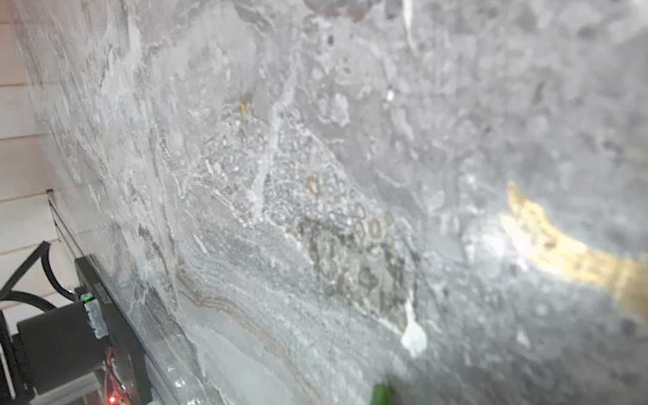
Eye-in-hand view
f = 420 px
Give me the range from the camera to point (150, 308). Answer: ~272 mm
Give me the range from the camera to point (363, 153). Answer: ~83 mm
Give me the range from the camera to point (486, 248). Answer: ~64 mm
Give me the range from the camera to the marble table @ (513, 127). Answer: ~56 mm
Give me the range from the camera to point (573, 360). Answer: ~56 mm
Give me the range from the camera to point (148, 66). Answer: ~172 mm
